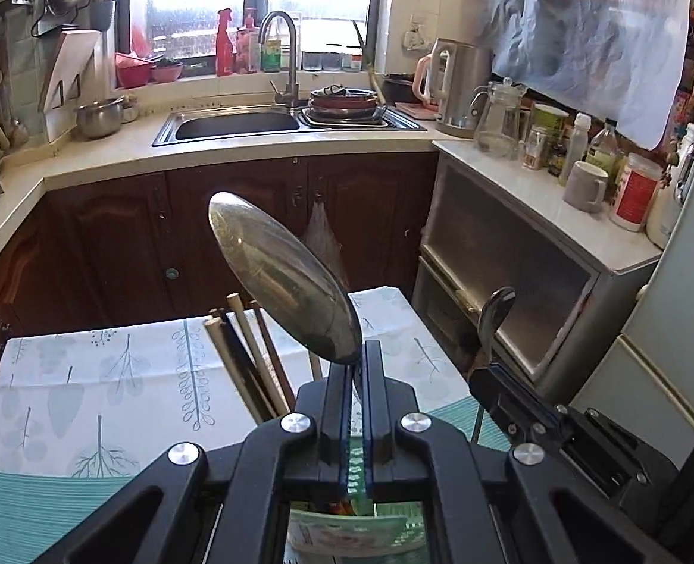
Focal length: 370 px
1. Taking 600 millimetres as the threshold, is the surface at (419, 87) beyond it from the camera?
yes
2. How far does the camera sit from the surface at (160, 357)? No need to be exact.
Its depth is about 440 millimetres.
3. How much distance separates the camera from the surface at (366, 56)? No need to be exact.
Depth: 1360 millimetres.
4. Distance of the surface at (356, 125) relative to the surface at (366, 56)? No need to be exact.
It comes to 579 millimetres.
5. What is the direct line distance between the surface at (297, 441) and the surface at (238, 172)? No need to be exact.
My estimate is 884 millimetres.
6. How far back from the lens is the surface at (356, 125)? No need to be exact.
1051 millimetres or so.
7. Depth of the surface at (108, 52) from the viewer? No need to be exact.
It's about 904 millimetres away.
